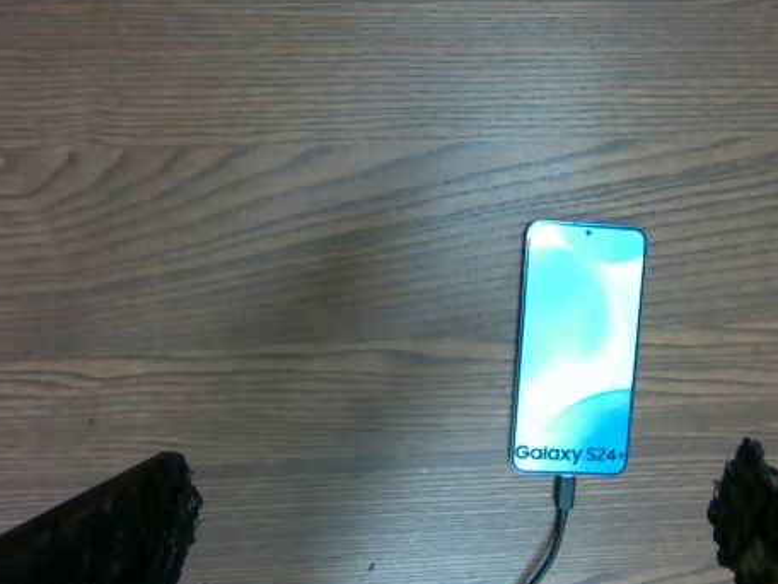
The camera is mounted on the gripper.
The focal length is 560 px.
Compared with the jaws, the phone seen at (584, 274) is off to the right.
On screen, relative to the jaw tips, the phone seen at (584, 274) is higher.
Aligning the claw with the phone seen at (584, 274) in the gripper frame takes 7.3 cm right and 6.9 cm down.
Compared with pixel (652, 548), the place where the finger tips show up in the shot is higher.
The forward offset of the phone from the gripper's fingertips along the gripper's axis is 23.9 cm.
